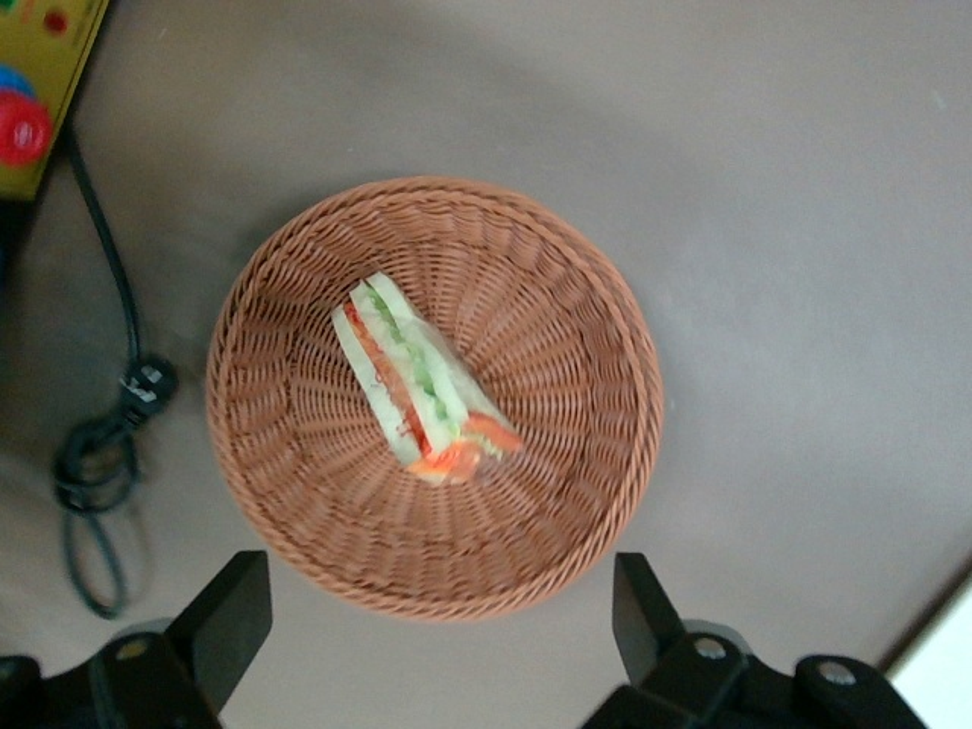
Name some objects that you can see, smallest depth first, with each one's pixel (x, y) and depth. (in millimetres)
1. wrapped sandwich: [430, 410], 305 mm
2. brown wicker basket: [549, 327], 399 mm
3. black power cable: [96, 470], 452 mm

